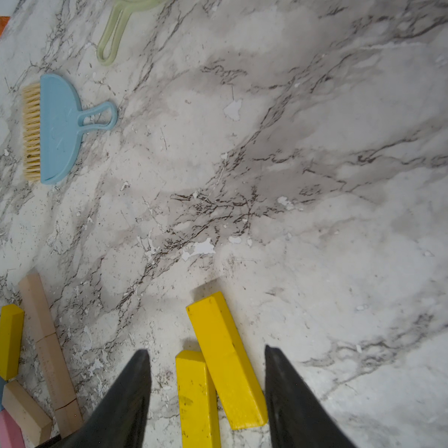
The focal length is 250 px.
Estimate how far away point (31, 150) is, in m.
0.316
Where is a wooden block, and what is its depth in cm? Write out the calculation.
Location: (23, 408)
Edge pixels: (15, 421), (36, 403)
Size in pixels = √((36 − 15)² + (421 − 403)²) = 28 px
Physical size ≈ 3.6 cm
Depth = focal length × physical size ÷ size in pixels = 250 × 3.6 ÷ 28 = 32.1 cm
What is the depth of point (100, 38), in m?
0.262
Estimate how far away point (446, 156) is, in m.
0.143
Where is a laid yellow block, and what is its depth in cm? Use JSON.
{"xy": [195, 386], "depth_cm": 20.4}
